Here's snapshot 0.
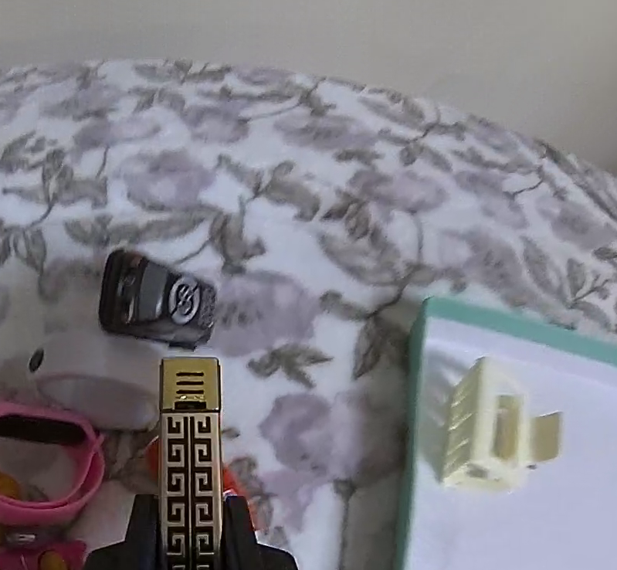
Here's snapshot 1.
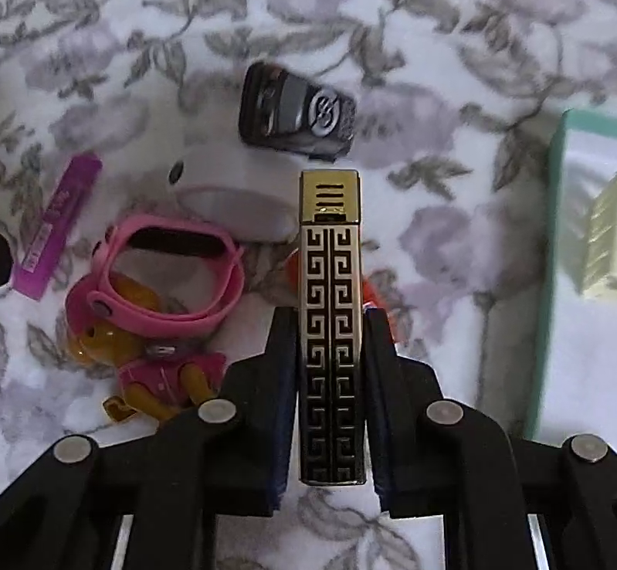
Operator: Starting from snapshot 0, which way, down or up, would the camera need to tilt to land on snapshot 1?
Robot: Down
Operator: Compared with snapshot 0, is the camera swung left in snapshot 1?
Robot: Yes
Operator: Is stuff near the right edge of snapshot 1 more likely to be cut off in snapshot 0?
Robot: No
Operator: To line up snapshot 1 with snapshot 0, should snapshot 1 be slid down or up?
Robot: Down
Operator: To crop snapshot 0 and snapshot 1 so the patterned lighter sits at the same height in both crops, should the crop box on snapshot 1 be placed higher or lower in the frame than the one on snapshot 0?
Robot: Higher
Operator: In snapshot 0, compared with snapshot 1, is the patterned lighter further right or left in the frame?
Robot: Left
